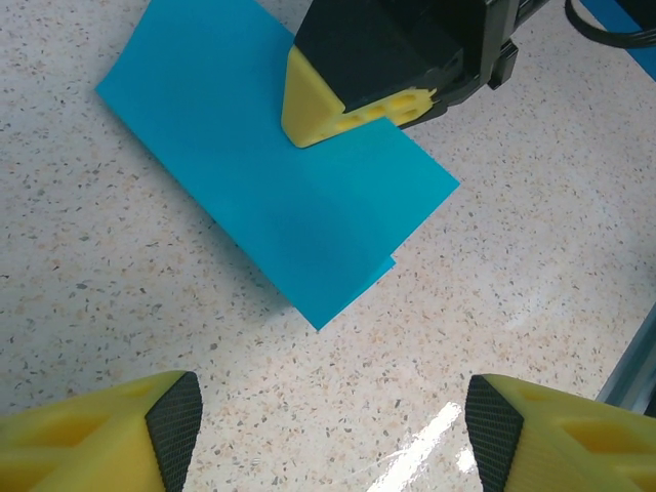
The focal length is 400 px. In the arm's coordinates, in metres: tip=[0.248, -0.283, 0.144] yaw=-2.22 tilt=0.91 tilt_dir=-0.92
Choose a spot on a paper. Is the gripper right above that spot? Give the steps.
Paper: at (257, 185)
Spot straight below the gripper: (253, 401)
Offset right in the picture ≈ -0.014 m
Offset up in the picture ≈ 0.094 m
Picture right, in the arm's axes = (cos(yaw), sin(yaw)) = (cos(-2.22), sin(-2.22)) = (-0.605, -0.797)
Picture up, in the arm's axes = (-sin(yaw), cos(yaw)) = (0.797, -0.605)
Move = offset right · picture right + offset up · picture up = -0.014 · (-0.605, -0.797) + 0.094 · (0.797, -0.605) = (0.083, -0.046) m
Goal = tip + move = (0.248, -0.283) + (0.083, -0.046) = (0.331, -0.329) m
Length of the move = √(0.083² + (-0.046)²) = 0.095 m
Lined up (within 0.02 m)? 0.095 ≥ 0.02, so no
